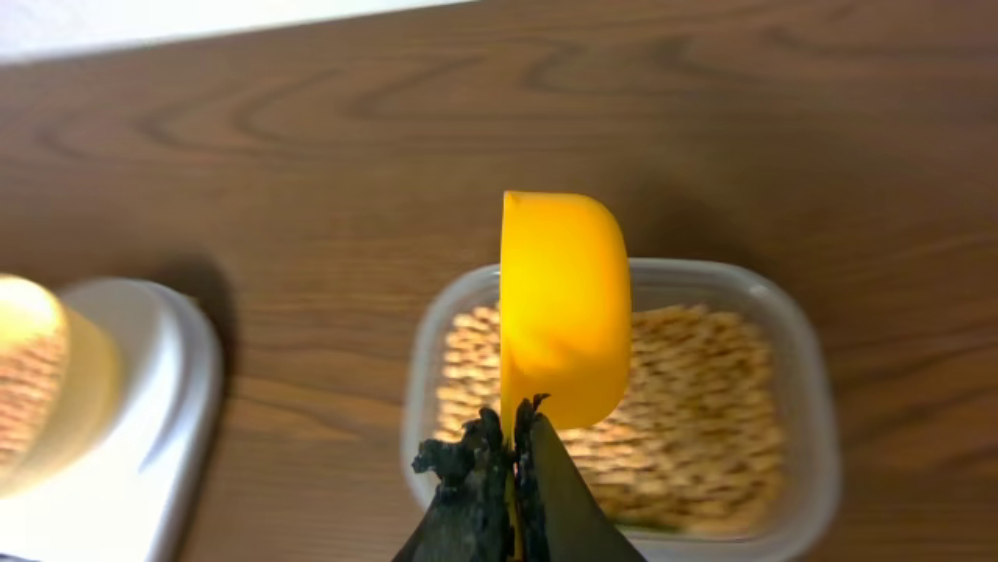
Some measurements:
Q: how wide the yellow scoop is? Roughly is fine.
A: 3 centimeters.
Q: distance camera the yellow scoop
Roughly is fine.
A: 11 centimeters.
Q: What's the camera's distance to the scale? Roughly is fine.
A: 27 centimeters.
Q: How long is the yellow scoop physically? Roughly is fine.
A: 6 centimeters.
